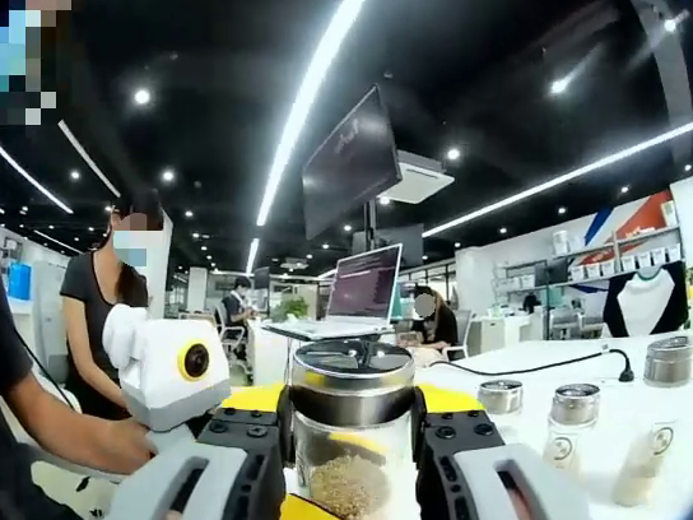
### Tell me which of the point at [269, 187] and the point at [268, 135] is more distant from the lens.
point at [269, 187]

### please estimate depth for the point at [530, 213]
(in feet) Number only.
14.4

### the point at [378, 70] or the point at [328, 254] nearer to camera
point at [378, 70]

